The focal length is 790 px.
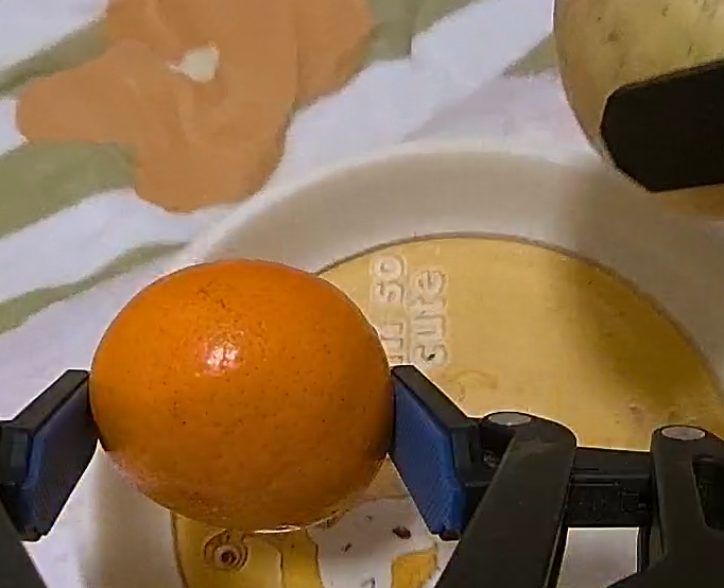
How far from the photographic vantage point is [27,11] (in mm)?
592

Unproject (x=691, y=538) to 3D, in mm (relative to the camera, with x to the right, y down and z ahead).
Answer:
(35, 26, 77)

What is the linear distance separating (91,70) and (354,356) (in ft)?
1.70

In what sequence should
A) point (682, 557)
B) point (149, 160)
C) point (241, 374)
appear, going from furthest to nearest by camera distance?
point (149, 160), point (241, 374), point (682, 557)

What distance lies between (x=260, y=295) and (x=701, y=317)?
0.500 ft

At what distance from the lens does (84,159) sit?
524 mm

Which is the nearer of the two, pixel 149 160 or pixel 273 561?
pixel 273 561

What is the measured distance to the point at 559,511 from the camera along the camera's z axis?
0.09 meters

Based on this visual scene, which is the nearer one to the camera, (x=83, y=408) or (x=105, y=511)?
(x=83, y=408)

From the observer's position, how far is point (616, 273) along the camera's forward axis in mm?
240

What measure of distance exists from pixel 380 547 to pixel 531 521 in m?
0.13

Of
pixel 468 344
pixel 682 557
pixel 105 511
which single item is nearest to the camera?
pixel 682 557

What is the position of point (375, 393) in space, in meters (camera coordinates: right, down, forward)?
(0.002, 0.017, 0.136)

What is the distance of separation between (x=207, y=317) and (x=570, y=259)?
14.8 cm

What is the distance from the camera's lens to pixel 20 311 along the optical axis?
45.7cm

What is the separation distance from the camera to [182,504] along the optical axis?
13.5 cm

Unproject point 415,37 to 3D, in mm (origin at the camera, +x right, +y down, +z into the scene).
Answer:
(44, -191, 576)

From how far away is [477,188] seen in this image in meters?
0.25

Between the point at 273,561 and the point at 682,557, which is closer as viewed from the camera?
the point at 682,557

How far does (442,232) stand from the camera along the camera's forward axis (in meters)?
0.25

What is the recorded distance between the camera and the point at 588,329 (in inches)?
9.21

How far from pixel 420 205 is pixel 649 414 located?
0.10 m

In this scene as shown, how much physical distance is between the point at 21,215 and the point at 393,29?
308 millimetres
